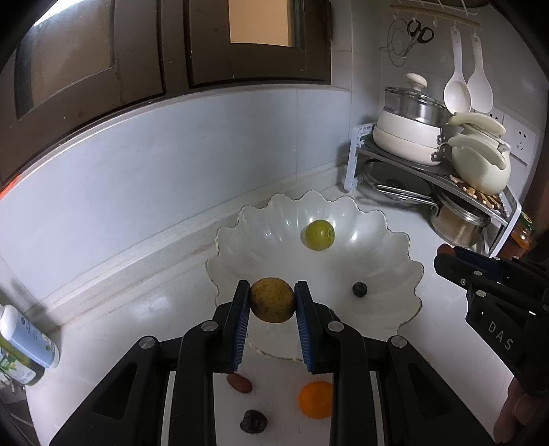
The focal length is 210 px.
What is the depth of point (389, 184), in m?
0.469
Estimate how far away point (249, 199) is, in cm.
39.2
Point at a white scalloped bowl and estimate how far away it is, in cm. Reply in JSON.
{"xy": [395, 274], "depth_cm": 26.2}
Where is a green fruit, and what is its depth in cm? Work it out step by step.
Location: (318, 234)
Edges: (303, 243), (333, 228)
Apparent size = √((333 - 303)² + (243 - 228)²) = 34 px
Physical size ≈ 5.5 cm
Distance from the camera = focal length × physical size / apparent size = 210 × 5.5 / 34 = 34.0 cm
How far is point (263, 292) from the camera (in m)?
0.106
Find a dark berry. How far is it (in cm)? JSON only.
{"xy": [359, 289], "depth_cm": 26.5}
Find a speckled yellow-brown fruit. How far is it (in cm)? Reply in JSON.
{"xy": [272, 299], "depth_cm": 10.4}
